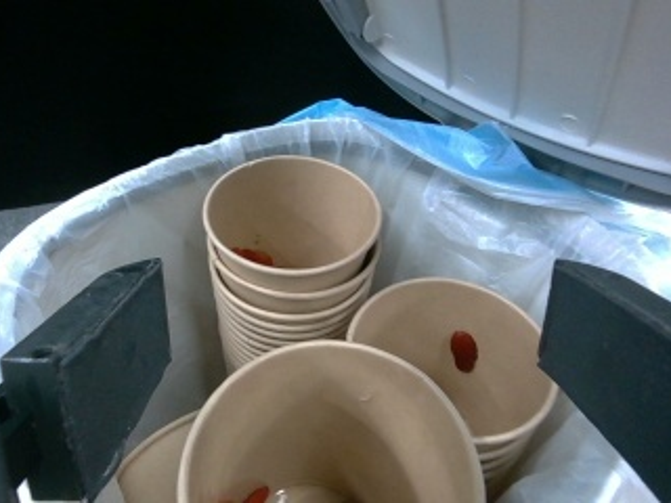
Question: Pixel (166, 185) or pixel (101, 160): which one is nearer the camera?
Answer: pixel (166, 185)

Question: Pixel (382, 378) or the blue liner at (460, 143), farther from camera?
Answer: the blue liner at (460, 143)

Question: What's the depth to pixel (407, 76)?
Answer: roughly 21.7 centimetres

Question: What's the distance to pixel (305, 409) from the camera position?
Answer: roughly 15.9 centimetres

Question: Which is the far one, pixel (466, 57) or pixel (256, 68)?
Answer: pixel (256, 68)

